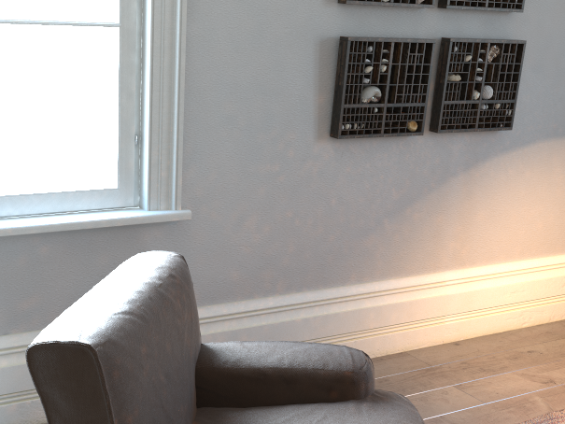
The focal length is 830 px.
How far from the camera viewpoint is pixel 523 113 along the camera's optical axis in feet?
13.5

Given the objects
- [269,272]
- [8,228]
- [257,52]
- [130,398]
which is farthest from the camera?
[269,272]

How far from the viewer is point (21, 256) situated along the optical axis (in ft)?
9.44

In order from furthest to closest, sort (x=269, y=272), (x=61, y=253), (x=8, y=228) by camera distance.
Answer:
(x=269, y=272) > (x=61, y=253) > (x=8, y=228)

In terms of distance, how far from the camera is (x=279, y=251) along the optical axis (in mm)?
3500

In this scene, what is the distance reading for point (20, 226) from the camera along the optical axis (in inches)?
110

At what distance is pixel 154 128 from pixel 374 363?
5.04 feet

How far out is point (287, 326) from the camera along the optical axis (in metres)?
3.55

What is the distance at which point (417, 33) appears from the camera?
12.0ft

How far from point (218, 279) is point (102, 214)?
1.97 ft

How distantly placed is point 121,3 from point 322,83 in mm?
922

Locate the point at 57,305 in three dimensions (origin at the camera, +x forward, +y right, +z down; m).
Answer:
(2.99, -0.83, 0.35)

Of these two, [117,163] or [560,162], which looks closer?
[117,163]

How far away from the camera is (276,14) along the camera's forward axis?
325 centimetres

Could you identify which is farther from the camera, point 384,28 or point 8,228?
point 384,28

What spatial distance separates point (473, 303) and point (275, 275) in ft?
3.84

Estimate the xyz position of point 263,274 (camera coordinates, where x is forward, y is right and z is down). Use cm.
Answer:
(348, -8, 26)

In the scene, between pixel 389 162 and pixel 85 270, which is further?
pixel 389 162

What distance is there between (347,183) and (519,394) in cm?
114

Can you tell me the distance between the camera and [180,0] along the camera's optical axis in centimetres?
297

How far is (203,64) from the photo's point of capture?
3.11 metres

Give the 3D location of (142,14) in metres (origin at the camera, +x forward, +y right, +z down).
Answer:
(3.00, -0.51, -0.72)

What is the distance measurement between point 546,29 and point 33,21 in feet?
8.17
